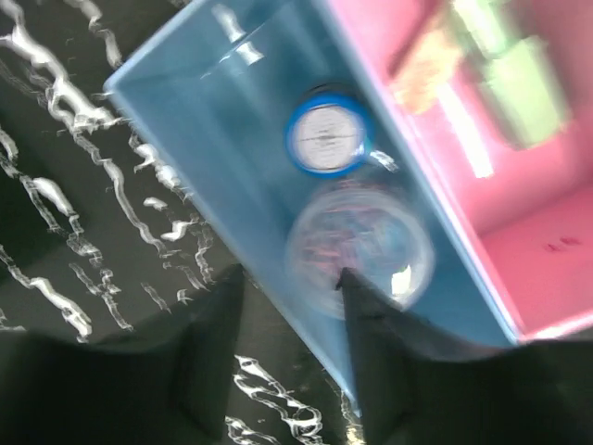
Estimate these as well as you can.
Prompt: What's the depth to the surface at (x=438, y=273) in meters?
Response: 0.201 metres

Prompt: What's the depth to the surface at (x=473, y=205) in meters?
Response: 0.191 metres

Prompt: What's the depth to the surface at (x=254, y=267) in meters?
Response: 0.141 metres

Prompt: What's the depth to the surface at (x=527, y=355) in meters?
Response: 0.037 metres

Prompt: What's the depth to the surface at (x=194, y=351) in meters?
Response: 0.076 metres

